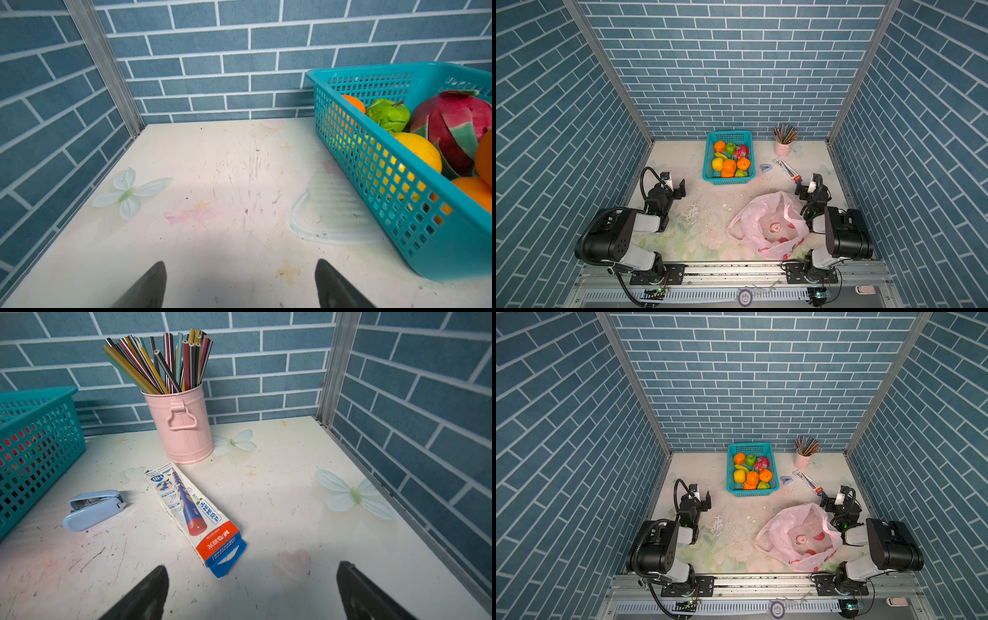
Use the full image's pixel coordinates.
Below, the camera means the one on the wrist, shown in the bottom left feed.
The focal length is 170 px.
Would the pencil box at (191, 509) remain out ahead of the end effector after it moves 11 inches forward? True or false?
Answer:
false
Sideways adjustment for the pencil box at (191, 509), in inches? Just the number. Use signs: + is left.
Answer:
2.9
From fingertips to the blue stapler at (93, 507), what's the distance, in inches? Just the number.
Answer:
9.3
